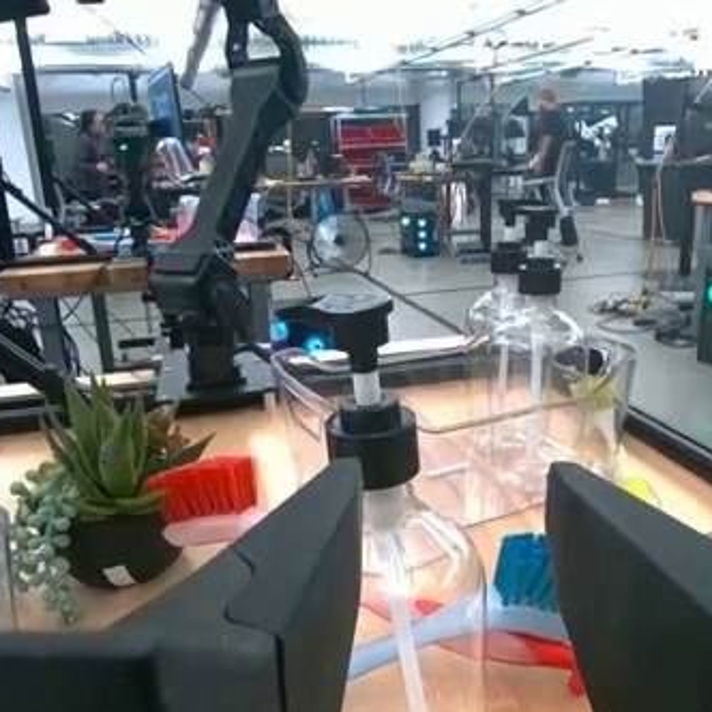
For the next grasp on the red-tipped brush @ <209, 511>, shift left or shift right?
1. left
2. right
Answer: 1. left
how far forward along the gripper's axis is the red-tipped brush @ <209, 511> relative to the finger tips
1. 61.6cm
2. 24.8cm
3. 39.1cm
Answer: 2. 24.8cm
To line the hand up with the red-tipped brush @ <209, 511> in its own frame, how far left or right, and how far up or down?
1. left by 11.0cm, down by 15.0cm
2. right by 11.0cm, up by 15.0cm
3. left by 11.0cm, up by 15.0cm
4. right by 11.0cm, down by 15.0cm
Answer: 1. left by 11.0cm, down by 15.0cm
